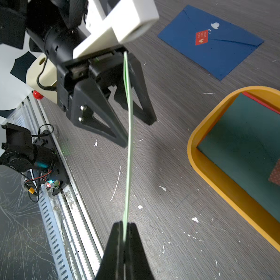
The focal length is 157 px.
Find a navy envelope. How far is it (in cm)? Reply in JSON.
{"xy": [215, 48], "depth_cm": 36.0}
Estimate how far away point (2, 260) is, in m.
0.45
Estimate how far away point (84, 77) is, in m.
0.18
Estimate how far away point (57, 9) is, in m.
0.20
